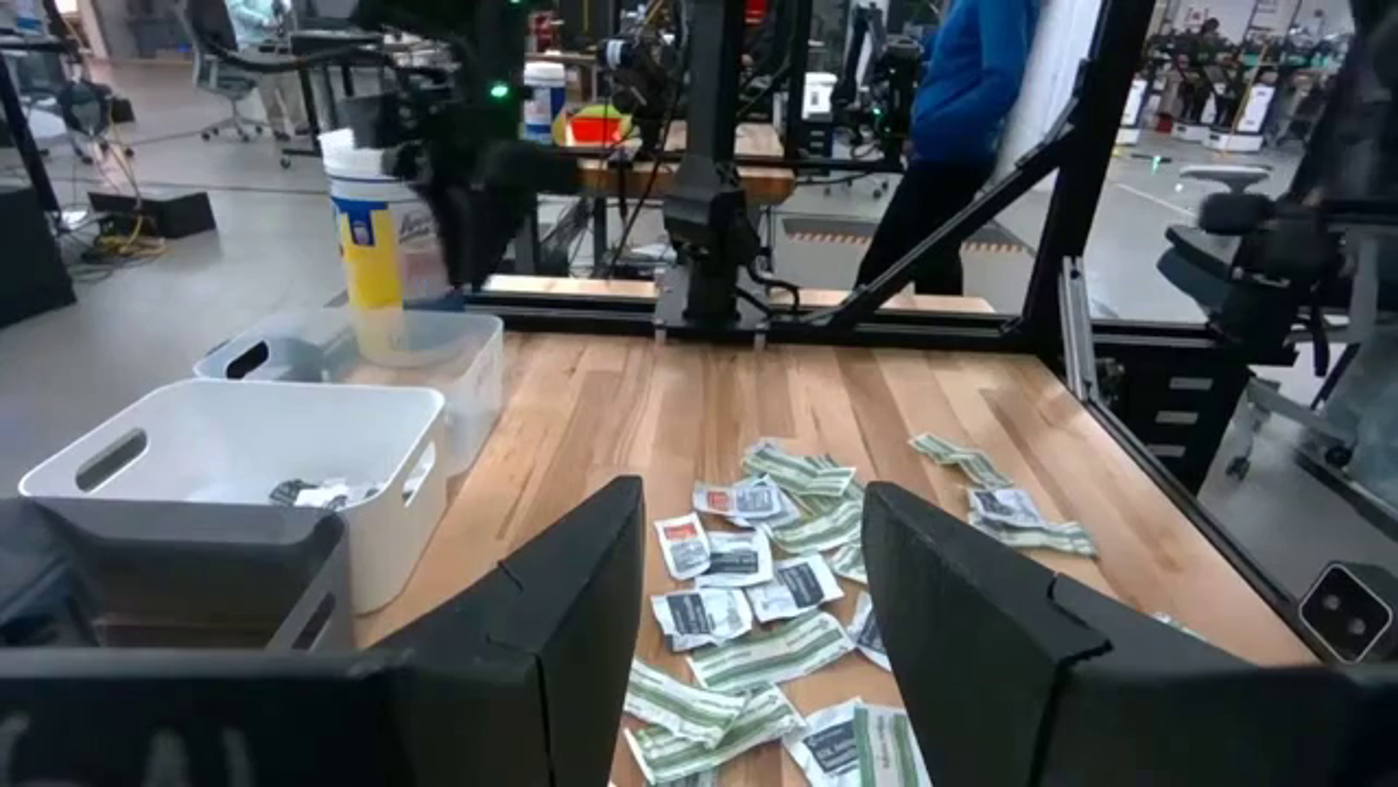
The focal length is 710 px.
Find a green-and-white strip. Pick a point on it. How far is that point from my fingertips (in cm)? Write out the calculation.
Where the fingertips would meet: pixel (768, 523), depth ~ 11.0 cm
Green-and-white strip: pixel (769, 656), depth ~ 38.7 cm
Forward = object depth - fingertip depth = 38.7 - 11.0 = 27.7 cm
Right of the fingertips ~ 2.7 cm
Down from the fingertips ~ 12.2 cm
Straight-line distance = sqrt(forward**2 + right**2 + down**2) = sqrt(27.7**2 + 2.7**2 + 12.2**2) = 30.4 cm
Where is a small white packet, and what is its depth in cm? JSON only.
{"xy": [802, 586], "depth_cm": 43.5}
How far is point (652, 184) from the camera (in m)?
1.648
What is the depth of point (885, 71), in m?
2.004
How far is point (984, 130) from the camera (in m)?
1.759
